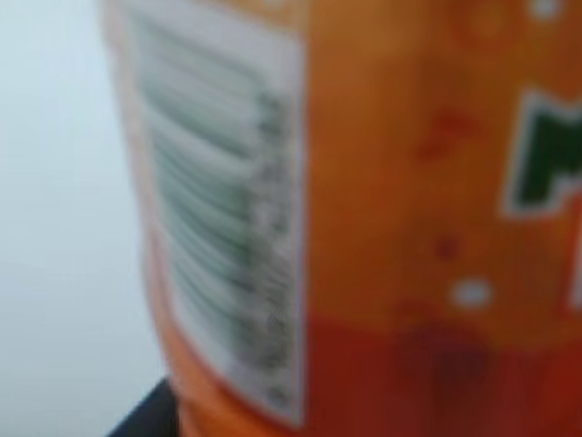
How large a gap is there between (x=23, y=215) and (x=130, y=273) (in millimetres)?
35

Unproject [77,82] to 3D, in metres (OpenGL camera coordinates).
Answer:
(-0.062, 0.040, -0.253)

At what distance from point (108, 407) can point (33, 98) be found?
111 millimetres

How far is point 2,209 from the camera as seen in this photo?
0.704 feet

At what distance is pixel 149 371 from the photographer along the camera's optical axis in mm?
177

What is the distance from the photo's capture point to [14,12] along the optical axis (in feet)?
0.923

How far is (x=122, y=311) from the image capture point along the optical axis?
0.189 metres

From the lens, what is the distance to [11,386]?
0.176 m

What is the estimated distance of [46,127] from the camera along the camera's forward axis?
0.238m

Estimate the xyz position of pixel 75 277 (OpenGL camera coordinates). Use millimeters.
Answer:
(-48, -13, -197)

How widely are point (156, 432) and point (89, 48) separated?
18.6 centimetres

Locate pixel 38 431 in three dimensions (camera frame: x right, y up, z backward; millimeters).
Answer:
(-48, -41, -169)

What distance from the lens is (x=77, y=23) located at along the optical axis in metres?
0.276

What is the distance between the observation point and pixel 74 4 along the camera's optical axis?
0.284 m

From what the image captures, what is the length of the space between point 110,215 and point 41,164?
0.029 m

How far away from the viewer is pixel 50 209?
0.214 m
